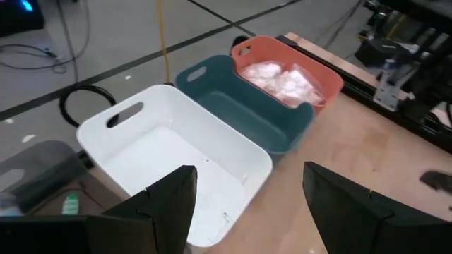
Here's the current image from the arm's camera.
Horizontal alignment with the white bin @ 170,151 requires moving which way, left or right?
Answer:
Left
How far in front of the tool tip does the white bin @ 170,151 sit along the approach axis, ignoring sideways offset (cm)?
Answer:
21.8 cm
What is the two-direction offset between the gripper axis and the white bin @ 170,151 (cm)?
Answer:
Left by 9.8 cm, then down by 9.4 cm
